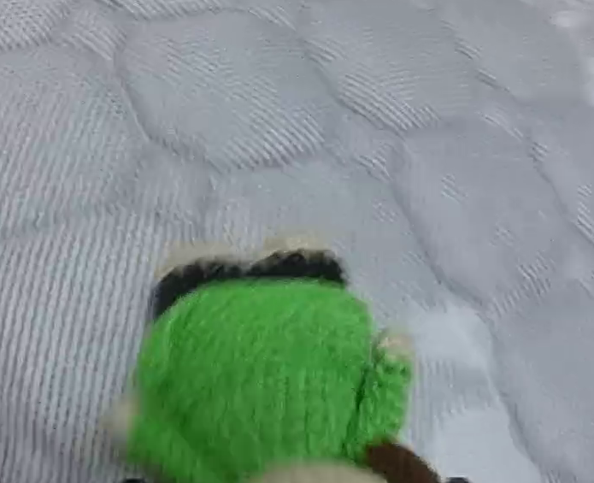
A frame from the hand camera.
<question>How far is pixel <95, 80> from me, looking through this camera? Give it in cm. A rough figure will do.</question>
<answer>21 centimeters</answer>
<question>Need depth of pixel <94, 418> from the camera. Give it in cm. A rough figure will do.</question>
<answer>16 centimeters</answer>
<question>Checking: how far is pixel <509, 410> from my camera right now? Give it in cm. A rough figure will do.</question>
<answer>20 centimeters</answer>
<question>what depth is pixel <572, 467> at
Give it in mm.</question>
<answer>193 millimeters</answer>
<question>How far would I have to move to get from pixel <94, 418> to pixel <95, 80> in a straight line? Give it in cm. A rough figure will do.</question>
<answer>11 centimeters</answer>
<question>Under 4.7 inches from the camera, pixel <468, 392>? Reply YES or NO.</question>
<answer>NO</answer>
